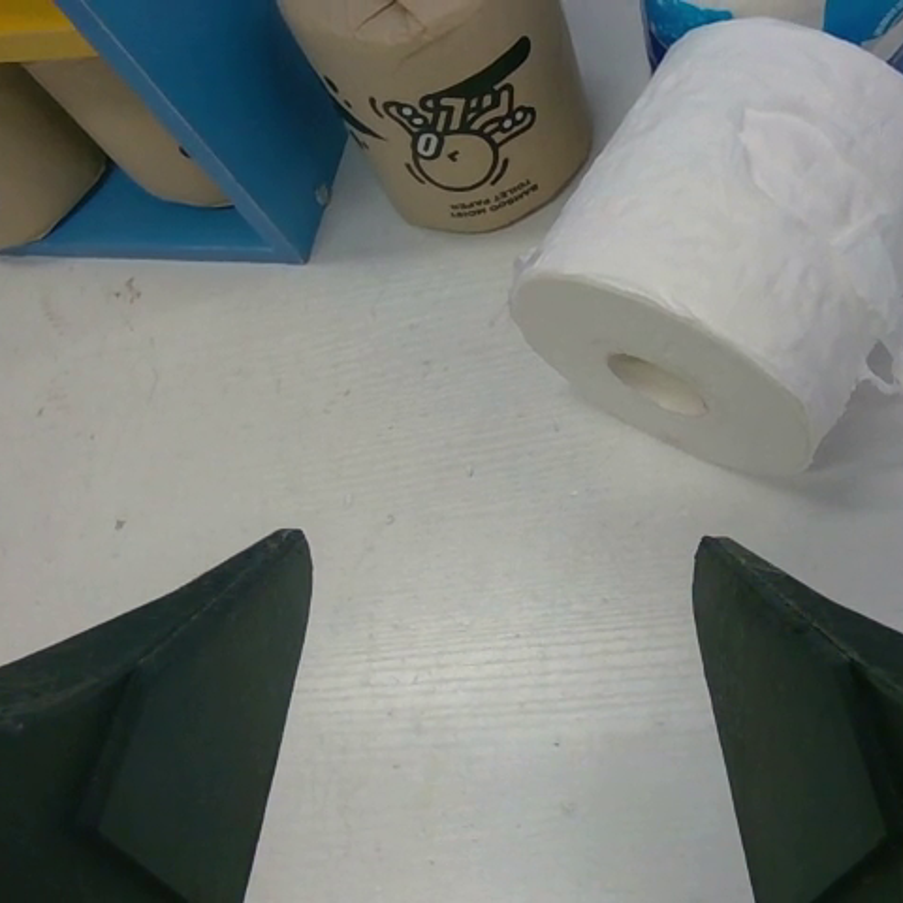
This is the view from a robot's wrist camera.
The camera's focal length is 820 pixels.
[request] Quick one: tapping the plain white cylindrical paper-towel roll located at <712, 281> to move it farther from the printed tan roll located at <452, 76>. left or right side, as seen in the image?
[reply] left
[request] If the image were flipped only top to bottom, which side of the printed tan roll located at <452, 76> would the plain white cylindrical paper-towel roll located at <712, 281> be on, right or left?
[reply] right
